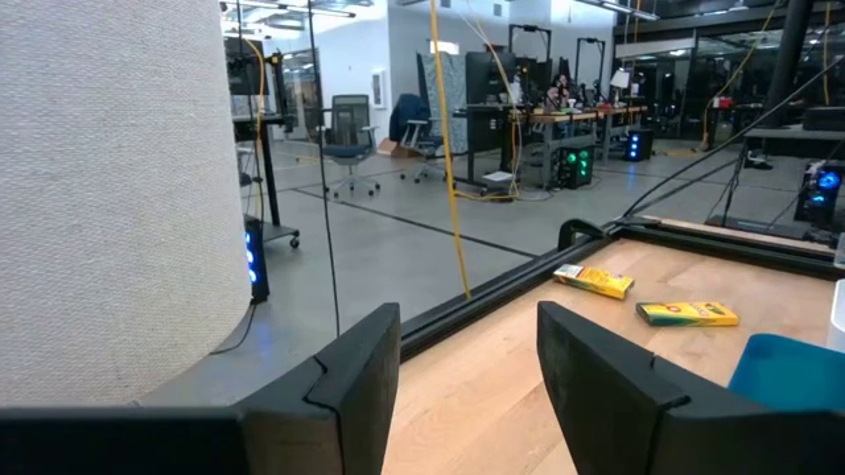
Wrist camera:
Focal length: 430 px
Question: Should the hand be moved left or right to match up with the textured white cylinder at pixel [124, 281]? Return JSON.
Answer: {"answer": "left"}

Question: Along the approach vector, what's the offset from the TCP to the textured white cylinder at pixel [124, 281] (meters)? Return JSON.
Answer: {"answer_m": 0.022}

